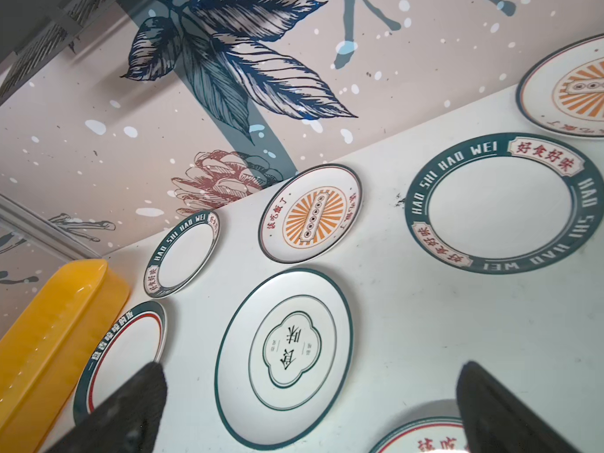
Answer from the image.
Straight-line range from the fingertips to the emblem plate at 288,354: 269 millimeters.
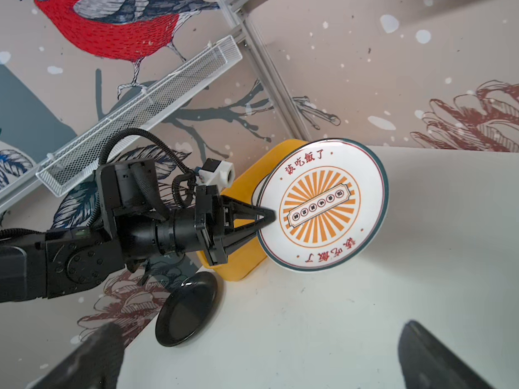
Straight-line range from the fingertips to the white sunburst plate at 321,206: 293 millimeters.
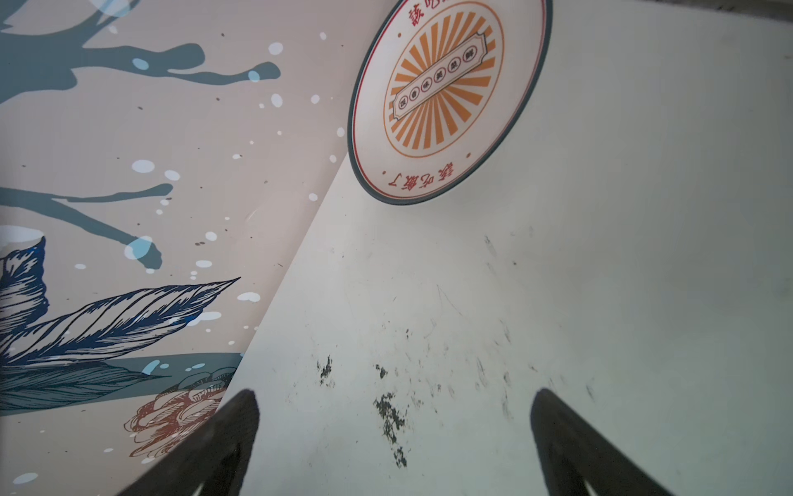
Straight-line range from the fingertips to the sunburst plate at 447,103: 193 millimeters.
